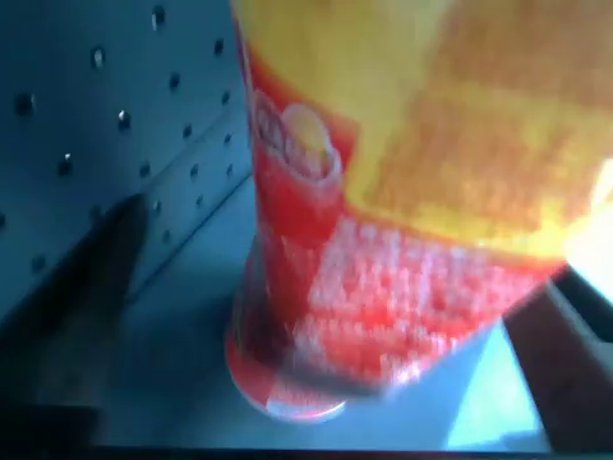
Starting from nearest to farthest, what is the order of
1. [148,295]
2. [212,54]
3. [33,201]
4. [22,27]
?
[22,27] < [33,201] < [212,54] < [148,295]

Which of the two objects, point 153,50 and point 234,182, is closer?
point 153,50

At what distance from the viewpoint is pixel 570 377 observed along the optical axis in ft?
0.29

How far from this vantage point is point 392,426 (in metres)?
0.18

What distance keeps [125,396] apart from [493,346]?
174mm

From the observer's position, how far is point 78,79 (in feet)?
0.37

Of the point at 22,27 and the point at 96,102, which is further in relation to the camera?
the point at 96,102

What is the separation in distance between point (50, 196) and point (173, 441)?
110mm

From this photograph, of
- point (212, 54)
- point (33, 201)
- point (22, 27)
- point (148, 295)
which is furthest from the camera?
point (148, 295)

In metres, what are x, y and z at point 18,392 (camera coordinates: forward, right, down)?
(0.064, -0.048, 0.027)

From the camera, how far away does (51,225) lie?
13.2cm

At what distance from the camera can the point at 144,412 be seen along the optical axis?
172mm

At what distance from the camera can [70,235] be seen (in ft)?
0.47

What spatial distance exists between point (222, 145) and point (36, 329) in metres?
0.14

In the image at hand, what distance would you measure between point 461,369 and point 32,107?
198 mm

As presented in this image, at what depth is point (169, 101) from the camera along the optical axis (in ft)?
0.50

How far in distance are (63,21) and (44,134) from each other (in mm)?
31

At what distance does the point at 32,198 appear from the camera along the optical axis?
120 mm

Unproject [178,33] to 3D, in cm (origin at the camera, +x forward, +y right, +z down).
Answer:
(13.8, -4.4, -6.6)

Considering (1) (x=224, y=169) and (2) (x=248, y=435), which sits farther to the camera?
(1) (x=224, y=169)

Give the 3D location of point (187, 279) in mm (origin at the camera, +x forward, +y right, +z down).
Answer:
(208, -61, 25)

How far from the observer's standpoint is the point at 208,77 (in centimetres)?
16.5

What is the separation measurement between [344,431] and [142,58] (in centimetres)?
16.2
